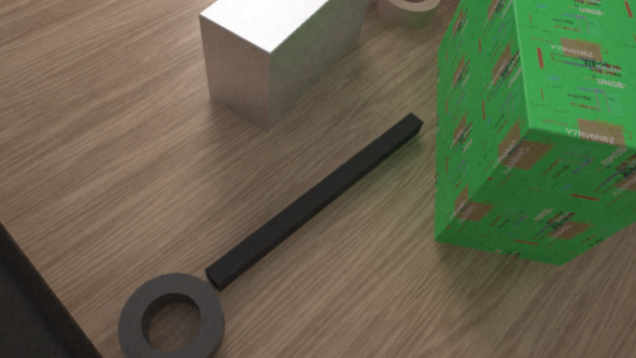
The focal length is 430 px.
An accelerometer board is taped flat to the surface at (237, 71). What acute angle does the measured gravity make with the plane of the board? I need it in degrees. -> 0
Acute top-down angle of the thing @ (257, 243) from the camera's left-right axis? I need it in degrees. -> 44
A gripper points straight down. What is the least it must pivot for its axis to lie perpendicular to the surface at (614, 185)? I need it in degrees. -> 90
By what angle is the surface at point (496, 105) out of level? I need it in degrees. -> 90
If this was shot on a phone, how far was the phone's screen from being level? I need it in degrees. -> 34
